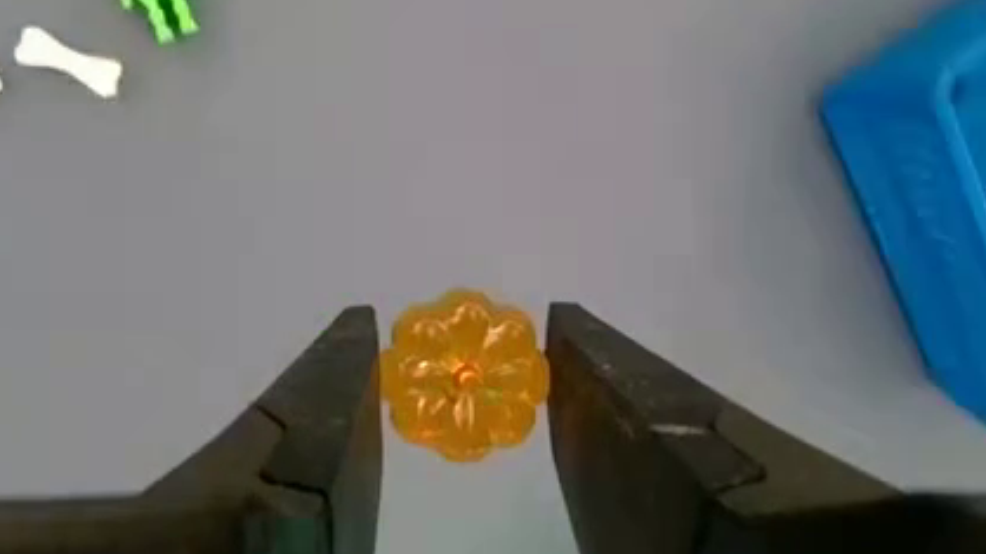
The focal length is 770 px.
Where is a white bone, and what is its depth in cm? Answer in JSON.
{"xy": [41, 50], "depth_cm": 18.6}
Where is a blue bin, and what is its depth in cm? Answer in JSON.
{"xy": [984, 121], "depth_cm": 25.2}
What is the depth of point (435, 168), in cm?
21.6
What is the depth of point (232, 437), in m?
0.069
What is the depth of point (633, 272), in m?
0.236
